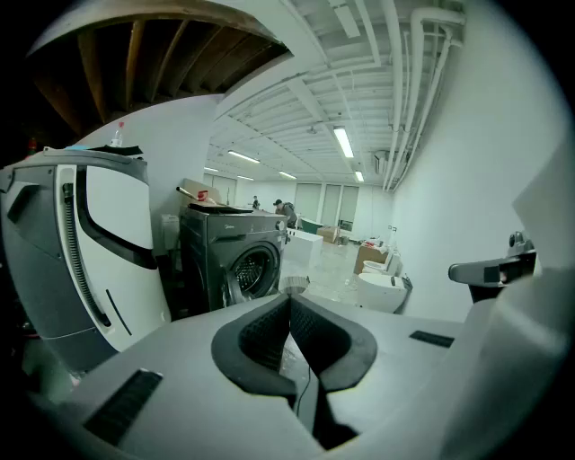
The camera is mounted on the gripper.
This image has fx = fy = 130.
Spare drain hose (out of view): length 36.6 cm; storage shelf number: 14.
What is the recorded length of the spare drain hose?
36.6 cm

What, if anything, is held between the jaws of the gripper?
Nothing appears to be held.

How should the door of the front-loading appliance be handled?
Gently, by its rim, without forcing the hinge.

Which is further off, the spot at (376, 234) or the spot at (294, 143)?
the spot at (376, 234)

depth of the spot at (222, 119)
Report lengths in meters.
2.42 metres

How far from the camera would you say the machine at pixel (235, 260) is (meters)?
0.74 metres

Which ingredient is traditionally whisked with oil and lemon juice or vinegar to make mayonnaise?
Egg yolk

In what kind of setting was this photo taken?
It was taken in a large indoor room with white walls, exposed ceiling pipes and strip lights.

